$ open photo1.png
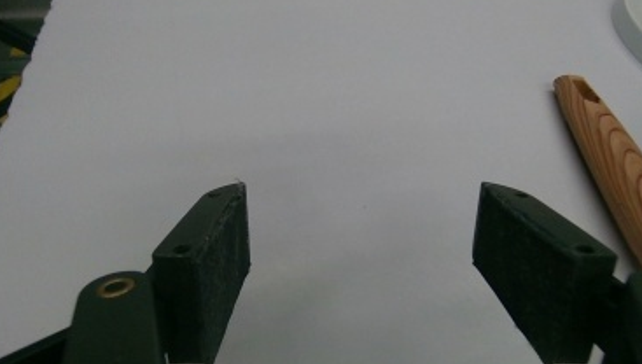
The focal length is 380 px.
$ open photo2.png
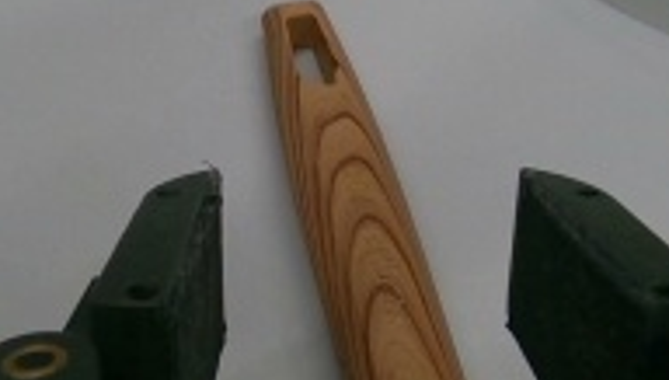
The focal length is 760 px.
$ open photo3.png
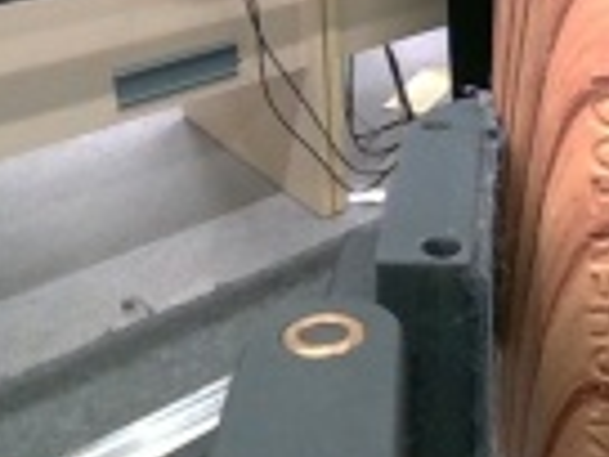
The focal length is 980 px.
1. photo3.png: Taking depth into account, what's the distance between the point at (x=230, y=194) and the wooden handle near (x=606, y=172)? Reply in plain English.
The straight-line distance between the point at (x=230, y=194) and the wooden handle near (x=606, y=172) is 1980 millimetres.
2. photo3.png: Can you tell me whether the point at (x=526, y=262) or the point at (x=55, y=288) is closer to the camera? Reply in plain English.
Looking at the point at (x=526, y=262) and the point at (x=55, y=288), the camera sits closer to the point at (x=526, y=262).
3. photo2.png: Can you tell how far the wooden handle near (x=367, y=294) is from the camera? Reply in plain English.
From the lens, the wooden handle near (x=367, y=294) is about 143 millimetres away.
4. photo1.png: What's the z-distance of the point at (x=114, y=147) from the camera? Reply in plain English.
The estimated depth of the point at (x=114, y=147) from the camera is 165 millimetres.
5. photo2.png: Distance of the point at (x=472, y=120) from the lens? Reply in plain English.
From the lens, the point at (x=472, y=120) is about 186 millimetres away.
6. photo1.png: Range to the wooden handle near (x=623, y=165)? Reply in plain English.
The image puts the wooden handle near (x=623, y=165) at a depth of 157 millimetres.
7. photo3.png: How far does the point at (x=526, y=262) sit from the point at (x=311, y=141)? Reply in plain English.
In the real scene, the point at (x=311, y=141) and the point at (x=526, y=262) are separated by 1803 millimetres, point to point.
